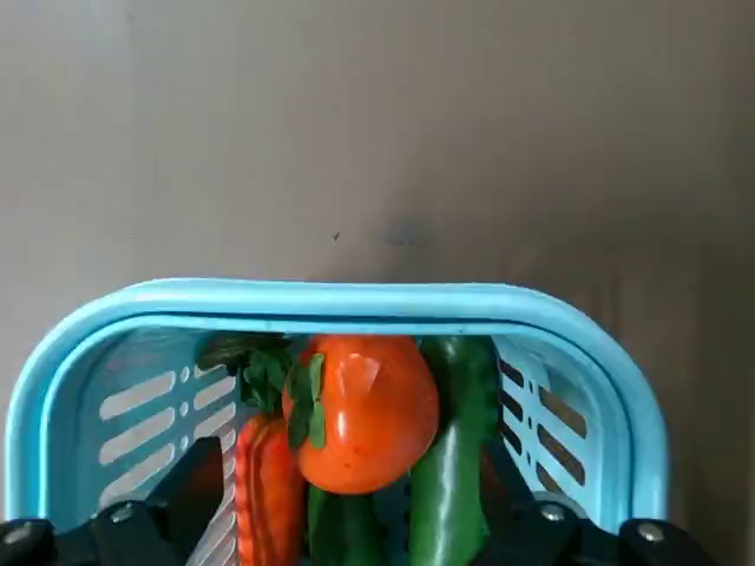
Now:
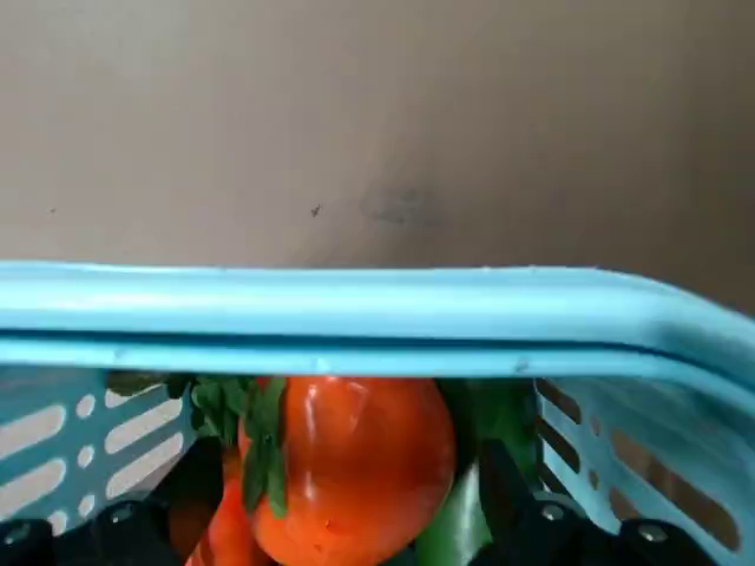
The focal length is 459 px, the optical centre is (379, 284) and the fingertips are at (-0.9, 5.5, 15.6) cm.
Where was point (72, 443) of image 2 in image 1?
[177, 399]
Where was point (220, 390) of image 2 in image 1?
[264, 371]
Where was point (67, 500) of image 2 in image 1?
[174, 437]
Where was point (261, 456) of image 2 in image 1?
[303, 409]
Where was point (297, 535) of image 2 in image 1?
[332, 458]
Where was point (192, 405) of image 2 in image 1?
[243, 381]
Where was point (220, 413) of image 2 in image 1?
[264, 387]
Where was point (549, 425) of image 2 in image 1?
[507, 394]
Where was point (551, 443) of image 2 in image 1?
[508, 406]
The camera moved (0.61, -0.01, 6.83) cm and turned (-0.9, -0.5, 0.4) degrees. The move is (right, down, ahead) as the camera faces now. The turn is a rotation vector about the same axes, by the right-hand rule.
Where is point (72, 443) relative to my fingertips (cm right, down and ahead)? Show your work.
Same point in image 1: (177, 399)
Lens distortion: small
Without the rotation = (177, 399) rotated by (0.9, 0.5, -0.4) degrees = (183, 392)
Shift in x = 183 - 72 = 111 px
Pixels from centre = 183 - 379 = -196 px
Depth = (focal length · move right - pixels from centre · move ahead) / shift = (459 · 0.61 - (-196) · 6.83) / 111 = (279.99 - (-1338.68)) / 111 = 1618.67 / 111 = 14.6 cm
Right of the camera = (x - centre x) · depth / focal length = (72 - 379) · 14.6 / 459 = -9.8 cm
Down from the camera = (y - centre y) · depth / focal length = (443 - 284) · 14.6 / 459 = 5.1 cm
From the fingertips = (right, down, depth) - fingertips = (-9.8, 5.1, 14.6) - (-0.9, 5.5, 15.6) = (-8.9, -0.4, -1.0) cm
Between the fingers? no
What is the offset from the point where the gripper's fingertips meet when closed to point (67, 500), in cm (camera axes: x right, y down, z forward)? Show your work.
Same point in image 1: (174, 437)
Lens distortion: small
Without the rotation = (174, 437) rotated by (0.9, 0.5, -0.4) degrees = (181, 430)
Shift in x = 181 - 67 = 114 px
Pixels from centre = 181 - 379 = -198 px
Depth = (focal length · move right - pixels from centre · move ahead) / shift = (459 · 0.61 - (-198) · 6.83) / 114 = (279.99 - (-1352.34)) / 114 = 1632.33 / 114 = 14.3 cm
Right of the camera = (x - centre x) · depth / focal length = (67 - 379) · 14.3 / 459 = -9.7 cm
Down from the camera = (y - centre y) · depth / focal length = (500 - 284) · 14.3 / 459 = 6.7 cm
From the fingertips = (right, down, depth) - fingertips = (-9.7, 6.7, 14.3) - (-0.9, 5.5, 15.6) = (-8.8, 1.2, -1.3) cm
Between the fingers? no
